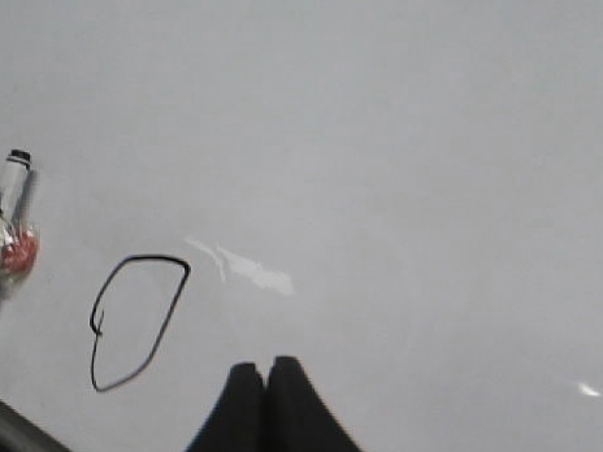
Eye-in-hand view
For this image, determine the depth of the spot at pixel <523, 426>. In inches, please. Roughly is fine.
Its depth is about 10 inches.
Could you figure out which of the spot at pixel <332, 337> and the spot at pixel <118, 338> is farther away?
The spot at pixel <118, 338> lies farther out.
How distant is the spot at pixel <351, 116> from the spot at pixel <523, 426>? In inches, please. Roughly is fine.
It comes to 7 inches.
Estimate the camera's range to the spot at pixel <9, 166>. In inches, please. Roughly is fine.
The spot at pixel <9, 166> sits about 16 inches away.
